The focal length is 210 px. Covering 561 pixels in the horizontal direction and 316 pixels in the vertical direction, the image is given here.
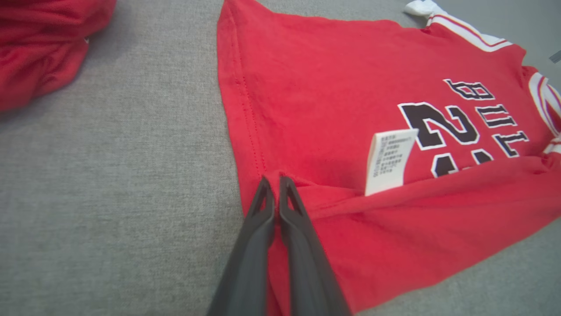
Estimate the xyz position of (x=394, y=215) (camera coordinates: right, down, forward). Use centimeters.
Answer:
(6.8, 3.0, 13.0)

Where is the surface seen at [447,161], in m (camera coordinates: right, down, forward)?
(0.124, -0.004, 0.160)

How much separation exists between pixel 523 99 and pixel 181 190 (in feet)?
1.160

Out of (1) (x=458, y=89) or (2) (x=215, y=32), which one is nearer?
(2) (x=215, y=32)

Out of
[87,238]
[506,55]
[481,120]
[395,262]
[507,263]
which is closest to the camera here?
[87,238]

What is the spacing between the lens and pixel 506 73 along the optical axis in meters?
0.248

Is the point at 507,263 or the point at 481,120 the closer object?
the point at 507,263

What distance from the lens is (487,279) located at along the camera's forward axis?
0.153 metres

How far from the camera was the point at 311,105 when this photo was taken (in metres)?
0.153

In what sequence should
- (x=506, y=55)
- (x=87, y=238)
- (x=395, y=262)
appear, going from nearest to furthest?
(x=87, y=238) → (x=395, y=262) → (x=506, y=55)

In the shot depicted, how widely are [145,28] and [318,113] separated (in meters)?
0.138

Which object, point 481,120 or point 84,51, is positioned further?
point 481,120

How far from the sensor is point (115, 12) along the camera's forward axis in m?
0.148

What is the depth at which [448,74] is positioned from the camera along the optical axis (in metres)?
0.210

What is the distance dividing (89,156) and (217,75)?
0.293 ft

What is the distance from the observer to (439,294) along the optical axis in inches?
5.44

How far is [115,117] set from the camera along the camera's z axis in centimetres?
11.8

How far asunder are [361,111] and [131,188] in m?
0.155

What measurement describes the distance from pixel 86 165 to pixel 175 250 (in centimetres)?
6.2

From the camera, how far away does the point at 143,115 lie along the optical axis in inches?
4.83

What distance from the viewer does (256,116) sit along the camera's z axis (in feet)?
0.453

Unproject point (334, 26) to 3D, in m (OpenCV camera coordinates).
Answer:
(0.048, -0.130, 0.200)

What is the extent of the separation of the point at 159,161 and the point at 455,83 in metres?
0.263
